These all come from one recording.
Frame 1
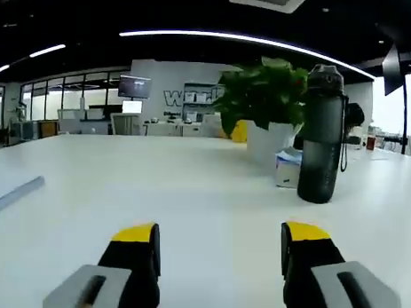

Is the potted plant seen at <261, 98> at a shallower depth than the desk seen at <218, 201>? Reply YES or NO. NO
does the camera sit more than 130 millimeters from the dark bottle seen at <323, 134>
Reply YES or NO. YES
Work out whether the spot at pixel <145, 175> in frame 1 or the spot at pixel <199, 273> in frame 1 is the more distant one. The spot at pixel <145, 175> in frame 1
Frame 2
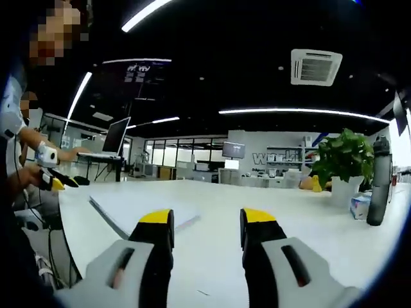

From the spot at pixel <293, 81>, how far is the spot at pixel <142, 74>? 2424 millimeters
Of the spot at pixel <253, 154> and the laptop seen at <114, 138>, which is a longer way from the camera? The spot at pixel <253, 154>
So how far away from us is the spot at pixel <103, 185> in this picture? 518 millimeters
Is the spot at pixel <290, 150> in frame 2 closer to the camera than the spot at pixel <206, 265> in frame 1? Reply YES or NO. NO
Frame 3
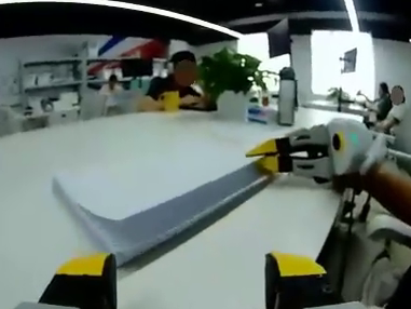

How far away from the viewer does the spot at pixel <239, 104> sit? 954 millimeters
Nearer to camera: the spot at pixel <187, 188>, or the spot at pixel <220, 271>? The spot at pixel <220, 271>
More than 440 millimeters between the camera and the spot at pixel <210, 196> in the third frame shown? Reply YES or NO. NO
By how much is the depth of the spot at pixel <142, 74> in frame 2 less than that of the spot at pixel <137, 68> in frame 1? 4144 millimeters
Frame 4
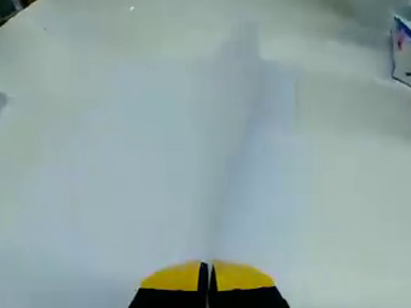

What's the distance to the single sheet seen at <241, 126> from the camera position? 192 millimeters
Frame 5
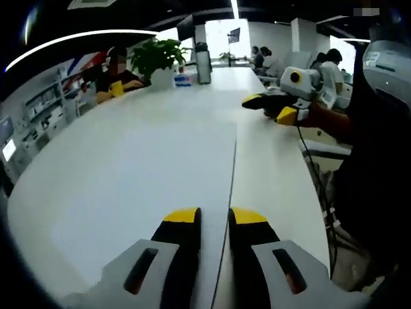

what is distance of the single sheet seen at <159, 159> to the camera 194 millimeters
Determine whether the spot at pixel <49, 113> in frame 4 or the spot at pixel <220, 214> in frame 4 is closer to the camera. The spot at pixel <220, 214> in frame 4
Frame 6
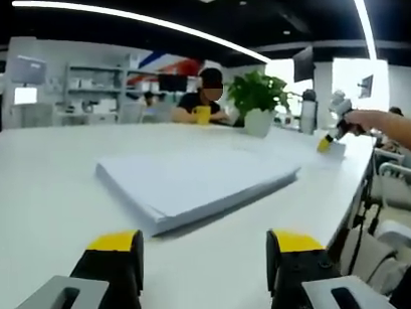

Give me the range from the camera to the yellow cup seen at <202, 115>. 1360 millimeters
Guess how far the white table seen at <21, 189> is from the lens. 213 millimeters
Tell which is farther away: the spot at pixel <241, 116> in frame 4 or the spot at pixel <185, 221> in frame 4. The spot at pixel <241, 116> in frame 4
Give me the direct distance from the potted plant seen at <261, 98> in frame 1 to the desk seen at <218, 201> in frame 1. 274 millimeters
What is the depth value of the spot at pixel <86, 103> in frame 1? 4694 millimeters
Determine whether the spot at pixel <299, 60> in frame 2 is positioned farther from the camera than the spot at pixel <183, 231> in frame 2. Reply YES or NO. YES
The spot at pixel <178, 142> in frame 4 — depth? 189 millimeters
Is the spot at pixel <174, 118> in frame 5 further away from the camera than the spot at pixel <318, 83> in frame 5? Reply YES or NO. YES
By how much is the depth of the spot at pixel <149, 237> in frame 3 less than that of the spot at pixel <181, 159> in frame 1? 402 millimeters
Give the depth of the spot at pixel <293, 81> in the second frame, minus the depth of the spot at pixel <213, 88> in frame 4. 1618 millimeters
